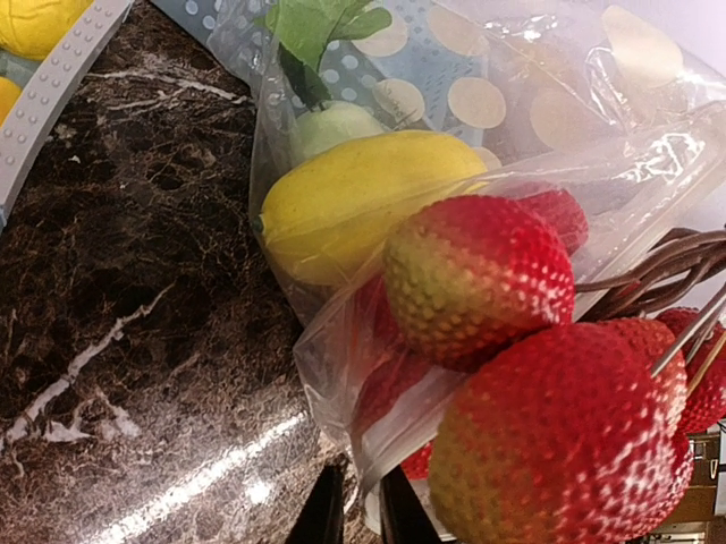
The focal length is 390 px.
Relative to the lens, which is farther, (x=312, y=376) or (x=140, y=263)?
(x=312, y=376)

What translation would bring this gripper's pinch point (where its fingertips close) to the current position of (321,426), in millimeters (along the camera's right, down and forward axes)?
(-21, 34, 120)

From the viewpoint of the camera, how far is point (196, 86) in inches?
7.75

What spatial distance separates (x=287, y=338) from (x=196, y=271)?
6.3cm

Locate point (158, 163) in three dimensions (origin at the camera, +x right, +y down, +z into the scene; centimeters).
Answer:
(-9.8, -5.6, 17.5)

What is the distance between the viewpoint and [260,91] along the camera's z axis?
217 millimetres

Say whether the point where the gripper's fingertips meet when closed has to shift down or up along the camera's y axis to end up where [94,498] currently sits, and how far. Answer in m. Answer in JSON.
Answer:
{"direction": "down", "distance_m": 0.042}

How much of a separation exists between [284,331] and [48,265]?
12.7 cm

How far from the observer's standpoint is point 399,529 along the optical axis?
2.43 inches

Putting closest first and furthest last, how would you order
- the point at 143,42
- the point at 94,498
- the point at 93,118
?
the point at 94,498 < the point at 93,118 < the point at 143,42

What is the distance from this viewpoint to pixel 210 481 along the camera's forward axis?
16.2 cm

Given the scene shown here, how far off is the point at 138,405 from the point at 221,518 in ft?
0.23

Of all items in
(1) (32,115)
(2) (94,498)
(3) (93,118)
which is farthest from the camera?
(3) (93,118)

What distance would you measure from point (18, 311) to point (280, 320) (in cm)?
13.5

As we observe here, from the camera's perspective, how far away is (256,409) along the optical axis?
0.19m

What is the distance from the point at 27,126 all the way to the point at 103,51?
133 mm

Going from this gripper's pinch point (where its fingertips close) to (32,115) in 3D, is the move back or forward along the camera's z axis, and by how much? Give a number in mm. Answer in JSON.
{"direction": "back", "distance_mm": 24}

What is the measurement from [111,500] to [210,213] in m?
0.15

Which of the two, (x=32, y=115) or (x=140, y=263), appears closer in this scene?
(x=32, y=115)

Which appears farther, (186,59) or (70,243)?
(186,59)

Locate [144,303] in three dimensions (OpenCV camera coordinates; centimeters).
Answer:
(-9.5, 1.3, 16.0)

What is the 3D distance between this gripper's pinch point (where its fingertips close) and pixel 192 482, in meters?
0.11

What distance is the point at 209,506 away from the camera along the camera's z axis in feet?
0.52

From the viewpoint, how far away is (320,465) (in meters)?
0.21

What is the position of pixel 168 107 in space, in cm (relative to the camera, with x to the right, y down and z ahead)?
(-10.0, -9.1, 18.2)

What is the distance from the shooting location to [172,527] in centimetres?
14.2

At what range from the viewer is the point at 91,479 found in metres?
0.12
